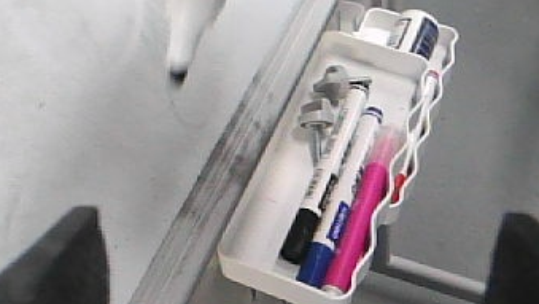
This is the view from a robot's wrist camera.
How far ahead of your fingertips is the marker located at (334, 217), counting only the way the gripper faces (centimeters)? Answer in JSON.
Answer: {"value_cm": 32.2}
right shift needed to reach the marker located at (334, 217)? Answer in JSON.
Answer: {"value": true}
